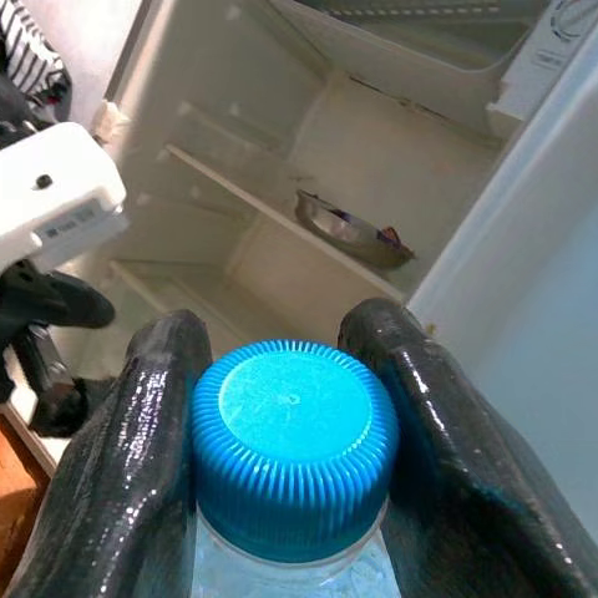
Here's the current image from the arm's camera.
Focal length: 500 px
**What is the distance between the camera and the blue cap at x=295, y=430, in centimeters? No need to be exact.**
Around 7 centimeters.

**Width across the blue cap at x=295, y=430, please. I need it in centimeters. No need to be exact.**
About 3 centimeters, judging by the image.

